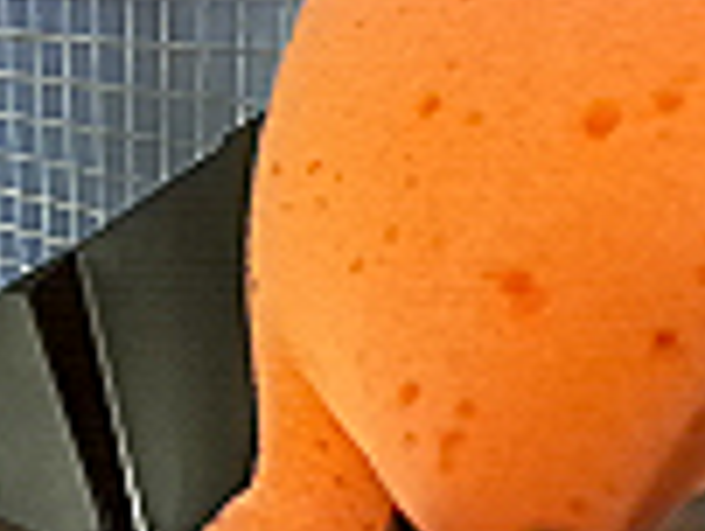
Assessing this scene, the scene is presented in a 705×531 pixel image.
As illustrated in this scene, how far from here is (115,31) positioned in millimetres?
683

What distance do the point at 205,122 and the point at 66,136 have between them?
0.788ft

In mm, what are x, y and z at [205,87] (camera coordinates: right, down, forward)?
(-155, -189, 640)

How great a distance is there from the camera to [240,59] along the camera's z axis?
1.995ft

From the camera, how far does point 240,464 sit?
0.41m

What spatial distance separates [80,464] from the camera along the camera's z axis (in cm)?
43.9

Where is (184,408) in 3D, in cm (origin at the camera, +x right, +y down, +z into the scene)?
(-11.6, 10.0, 42.7)

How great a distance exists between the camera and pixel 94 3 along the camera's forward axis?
689 mm

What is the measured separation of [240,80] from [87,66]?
0.765ft

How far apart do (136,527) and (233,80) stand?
1.372 feet

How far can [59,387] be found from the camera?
445mm

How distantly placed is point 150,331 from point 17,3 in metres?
0.56

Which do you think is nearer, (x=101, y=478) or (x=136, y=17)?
(x=101, y=478)

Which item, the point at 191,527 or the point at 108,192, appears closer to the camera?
the point at 191,527

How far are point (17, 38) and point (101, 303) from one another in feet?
1.61

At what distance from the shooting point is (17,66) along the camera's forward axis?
2.550ft

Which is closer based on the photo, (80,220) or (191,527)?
(191,527)

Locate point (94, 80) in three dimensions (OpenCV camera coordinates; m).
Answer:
(-0.308, -0.221, 0.721)

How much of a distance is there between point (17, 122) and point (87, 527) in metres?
0.59

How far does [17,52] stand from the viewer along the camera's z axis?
2.530 ft

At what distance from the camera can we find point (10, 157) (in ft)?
2.73
